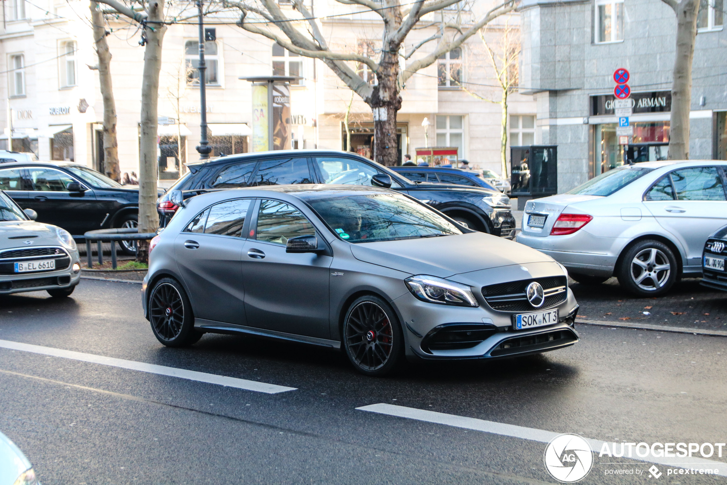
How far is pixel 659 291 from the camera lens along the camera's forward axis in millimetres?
10016

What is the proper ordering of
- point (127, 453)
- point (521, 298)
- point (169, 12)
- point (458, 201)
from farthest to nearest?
point (169, 12) → point (458, 201) → point (521, 298) → point (127, 453)

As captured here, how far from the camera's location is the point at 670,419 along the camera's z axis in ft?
16.7

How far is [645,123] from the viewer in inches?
1028

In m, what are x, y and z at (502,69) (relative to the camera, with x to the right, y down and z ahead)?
(8.01, -9.98, 46.38)

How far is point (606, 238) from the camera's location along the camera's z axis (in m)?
9.95

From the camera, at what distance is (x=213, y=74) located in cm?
4200

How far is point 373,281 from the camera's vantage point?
611 centimetres

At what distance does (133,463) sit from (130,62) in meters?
39.0

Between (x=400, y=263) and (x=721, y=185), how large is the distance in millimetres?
6050

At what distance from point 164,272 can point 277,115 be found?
1489 centimetres

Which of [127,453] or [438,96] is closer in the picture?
[127,453]

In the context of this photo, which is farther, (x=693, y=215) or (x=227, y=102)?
(x=227, y=102)

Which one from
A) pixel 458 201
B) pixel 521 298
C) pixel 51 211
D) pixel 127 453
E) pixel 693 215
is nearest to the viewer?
pixel 127 453

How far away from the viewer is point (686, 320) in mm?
8617

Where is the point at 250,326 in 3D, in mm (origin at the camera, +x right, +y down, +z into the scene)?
(-996, 742, 7102)

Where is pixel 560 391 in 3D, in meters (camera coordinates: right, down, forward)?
(1.42, 1.08, 5.80)

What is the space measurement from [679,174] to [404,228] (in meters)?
5.05

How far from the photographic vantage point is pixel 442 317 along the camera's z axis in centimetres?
580

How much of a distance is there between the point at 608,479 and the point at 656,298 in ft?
20.9

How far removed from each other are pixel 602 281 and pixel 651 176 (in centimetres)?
187

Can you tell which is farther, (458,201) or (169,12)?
(169,12)

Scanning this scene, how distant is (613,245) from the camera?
9.93 metres
